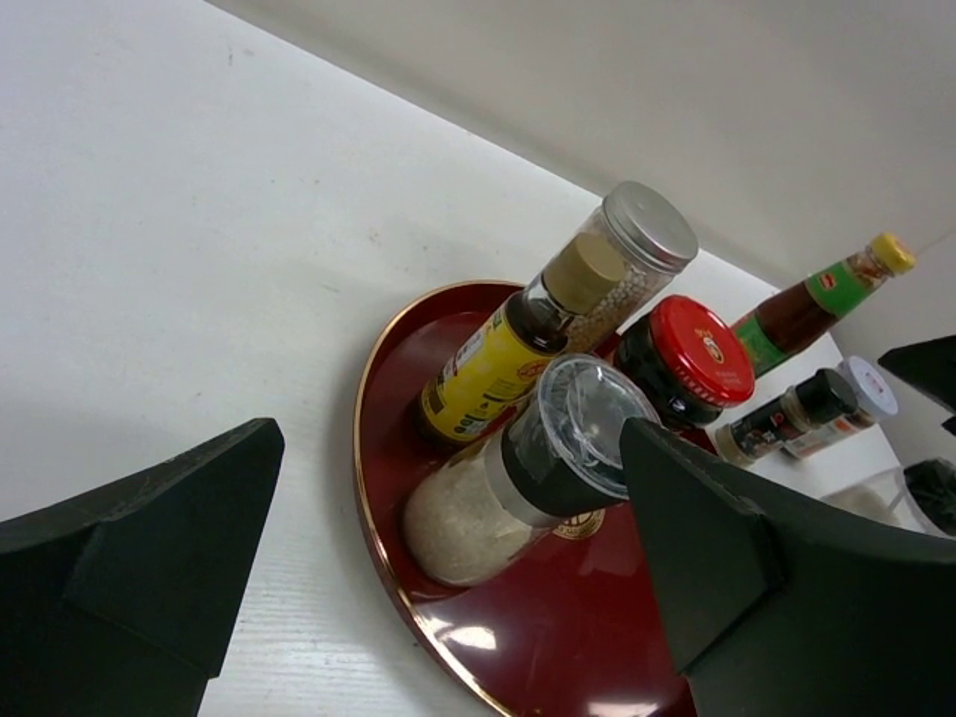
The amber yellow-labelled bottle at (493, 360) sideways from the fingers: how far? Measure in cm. Right 1.8 centimeters.
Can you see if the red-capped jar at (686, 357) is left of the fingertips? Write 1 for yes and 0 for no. 0
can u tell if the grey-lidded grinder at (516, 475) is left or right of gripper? Right.
